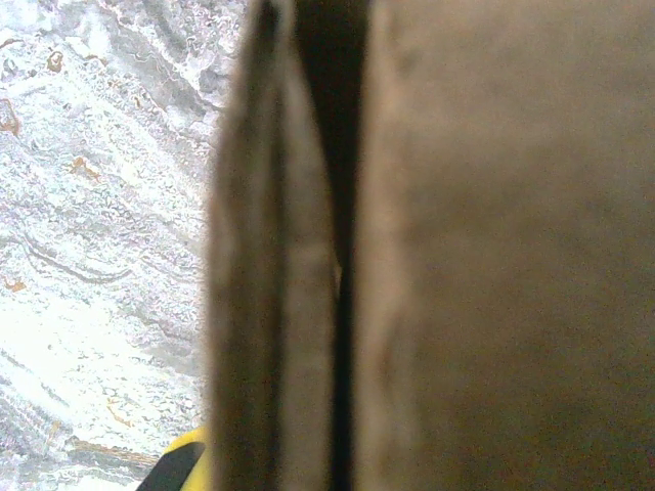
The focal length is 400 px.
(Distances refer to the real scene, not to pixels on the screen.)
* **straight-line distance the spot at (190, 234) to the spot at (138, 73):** 7 cm
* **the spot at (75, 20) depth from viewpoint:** 17 cm
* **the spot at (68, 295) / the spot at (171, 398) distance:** 7 cm
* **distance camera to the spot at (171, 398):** 18 cm
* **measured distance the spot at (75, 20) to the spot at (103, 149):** 6 cm
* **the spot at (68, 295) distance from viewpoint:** 18 cm
